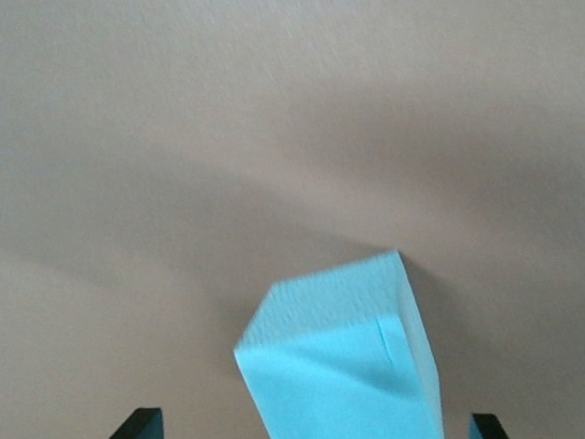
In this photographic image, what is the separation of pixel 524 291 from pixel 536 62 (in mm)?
94

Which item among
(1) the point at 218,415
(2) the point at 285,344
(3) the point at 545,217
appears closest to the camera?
(2) the point at 285,344

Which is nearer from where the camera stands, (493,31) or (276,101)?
(493,31)

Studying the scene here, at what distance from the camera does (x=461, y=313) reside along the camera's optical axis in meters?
0.22

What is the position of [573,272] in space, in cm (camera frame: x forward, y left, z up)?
(20.6, -11.8, -2.2)

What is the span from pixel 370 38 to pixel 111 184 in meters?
0.13

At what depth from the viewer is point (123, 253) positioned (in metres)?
0.24

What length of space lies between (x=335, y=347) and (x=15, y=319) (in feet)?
0.58

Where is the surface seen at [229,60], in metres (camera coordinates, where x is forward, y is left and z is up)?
(0.210, 0.024, 0.062)

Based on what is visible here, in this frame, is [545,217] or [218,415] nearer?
[545,217]

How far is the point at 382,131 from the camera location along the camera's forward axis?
0.676 feet

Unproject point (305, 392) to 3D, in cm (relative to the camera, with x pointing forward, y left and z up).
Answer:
(17.5, -0.5, -5.9)

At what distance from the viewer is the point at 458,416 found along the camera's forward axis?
235 mm

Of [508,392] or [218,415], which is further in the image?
[218,415]

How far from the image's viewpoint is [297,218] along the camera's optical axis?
0.22 m

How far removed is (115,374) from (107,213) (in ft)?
0.27

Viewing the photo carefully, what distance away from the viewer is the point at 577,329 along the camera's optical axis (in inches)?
8.35

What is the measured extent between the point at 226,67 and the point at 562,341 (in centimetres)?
18.4

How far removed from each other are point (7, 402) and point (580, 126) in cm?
30.4

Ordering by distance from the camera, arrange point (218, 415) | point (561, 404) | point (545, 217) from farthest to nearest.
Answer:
point (218, 415)
point (561, 404)
point (545, 217)

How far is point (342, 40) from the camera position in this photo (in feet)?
0.66

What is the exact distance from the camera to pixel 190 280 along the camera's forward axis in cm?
24.1

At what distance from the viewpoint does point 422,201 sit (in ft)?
0.69
